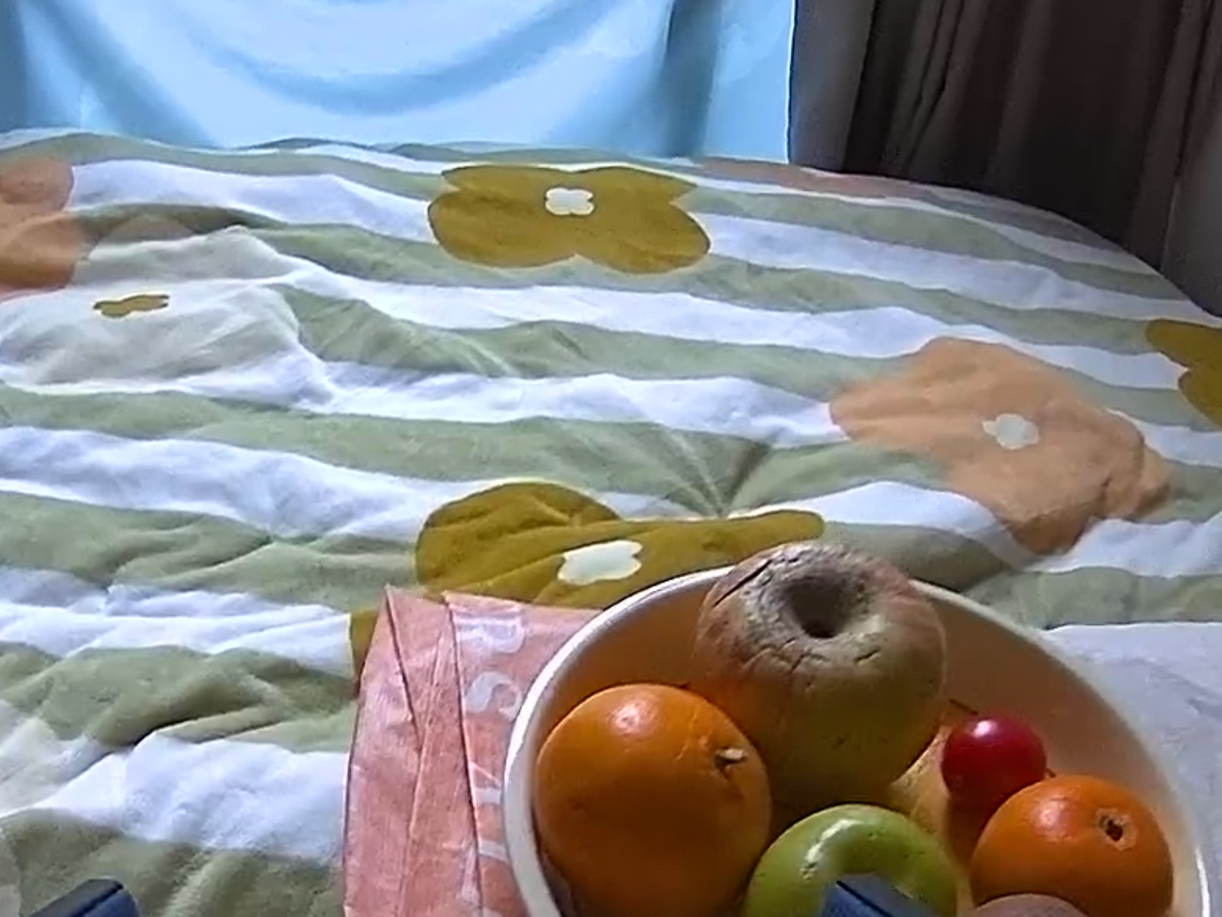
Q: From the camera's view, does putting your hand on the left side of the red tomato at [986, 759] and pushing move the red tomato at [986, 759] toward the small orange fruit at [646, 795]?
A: No
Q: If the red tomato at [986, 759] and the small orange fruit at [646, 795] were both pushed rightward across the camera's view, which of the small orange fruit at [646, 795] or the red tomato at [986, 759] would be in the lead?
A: The red tomato
